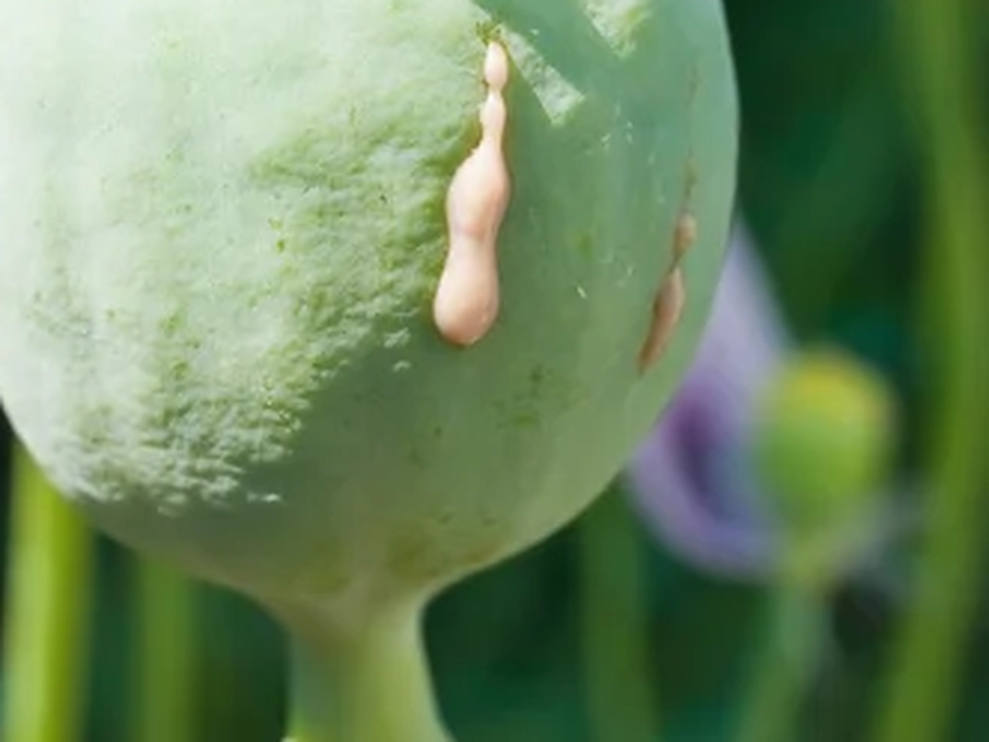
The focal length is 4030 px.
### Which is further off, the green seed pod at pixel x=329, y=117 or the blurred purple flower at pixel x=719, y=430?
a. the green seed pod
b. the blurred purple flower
b.

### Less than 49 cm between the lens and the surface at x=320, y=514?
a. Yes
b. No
a.

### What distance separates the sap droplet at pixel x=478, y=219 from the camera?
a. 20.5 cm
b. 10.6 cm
a.

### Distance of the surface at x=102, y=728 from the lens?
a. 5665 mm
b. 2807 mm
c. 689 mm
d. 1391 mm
c.

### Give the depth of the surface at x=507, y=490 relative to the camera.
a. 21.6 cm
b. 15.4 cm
a.

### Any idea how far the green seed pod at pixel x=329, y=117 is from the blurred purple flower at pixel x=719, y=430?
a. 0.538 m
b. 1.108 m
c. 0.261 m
c.

